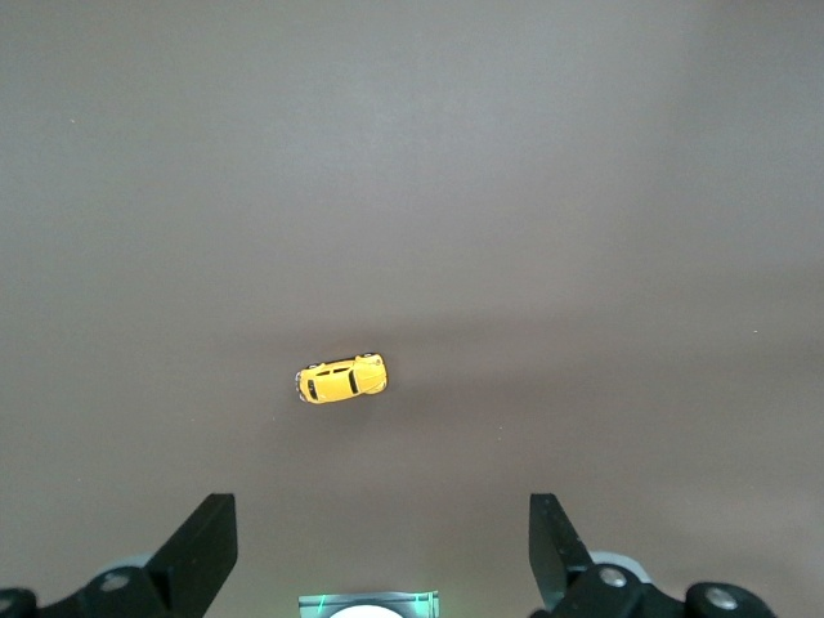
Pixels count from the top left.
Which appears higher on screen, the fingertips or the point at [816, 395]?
the point at [816, 395]
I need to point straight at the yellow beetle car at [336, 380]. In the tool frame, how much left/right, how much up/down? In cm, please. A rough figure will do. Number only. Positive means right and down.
-8, 5
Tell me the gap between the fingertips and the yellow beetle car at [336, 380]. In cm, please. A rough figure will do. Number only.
44
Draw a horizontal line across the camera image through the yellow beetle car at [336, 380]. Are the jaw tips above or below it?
below
